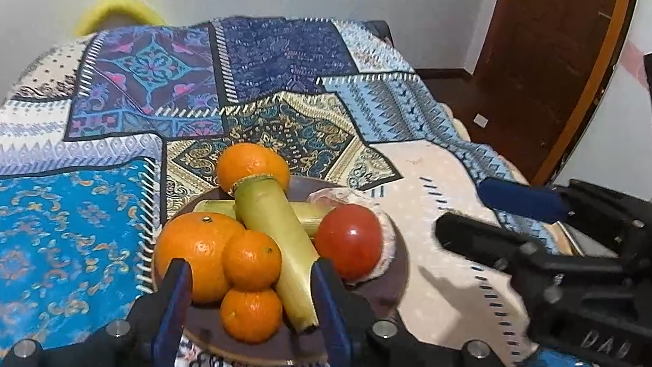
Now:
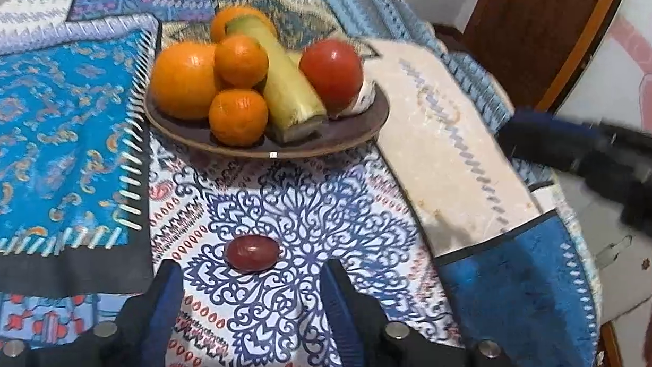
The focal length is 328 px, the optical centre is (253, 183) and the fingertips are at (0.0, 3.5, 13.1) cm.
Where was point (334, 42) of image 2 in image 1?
[355, 216]
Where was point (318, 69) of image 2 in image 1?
[336, 247]
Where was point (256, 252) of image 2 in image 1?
out of view
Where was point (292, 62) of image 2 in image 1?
[307, 233]
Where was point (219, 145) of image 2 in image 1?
[233, 343]
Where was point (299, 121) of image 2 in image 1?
[314, 323]
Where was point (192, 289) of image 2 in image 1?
out of view
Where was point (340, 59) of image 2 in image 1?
[359, 235]
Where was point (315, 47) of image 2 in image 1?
[333, 221]
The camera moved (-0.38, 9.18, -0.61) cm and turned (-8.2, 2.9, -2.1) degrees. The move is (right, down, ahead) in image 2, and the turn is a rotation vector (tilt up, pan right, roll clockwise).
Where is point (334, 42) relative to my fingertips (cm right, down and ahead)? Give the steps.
Same point in image 1: (355, 216)
Lens distortion: too large to triangulate
Depth: about 21.0 cm
Right of the camera: about 5.7 cm
Down from the camera: about -9.9 cm
Offset = (right, down, depth) - fingertips = (5.7, -9.9, 21.0) - (0.0, 3.5, 13.1) = (5.7, -13.4, 7.9) cm
Between the fingers? no
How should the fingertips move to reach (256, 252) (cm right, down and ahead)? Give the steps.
Same point in image 1: out of view, so can't triangulate
Depth: about 16.9 cm
Right of the camera = (x - centre x) * depth / focal length = (256 - 253) * 16.9 / 328 = 0.2 cm
Down from the camera = (y - centre y) * depth / focal length = (252 - 183) * 16.9 / 328 = 3.6 cm
Offset = (right, down, depth) - fingertips = (0.2, 3.6, 16.9) - (0.0, 3.5, 13.1) = (0.2, 0.1, 3.8) cm
Between the fingers? no
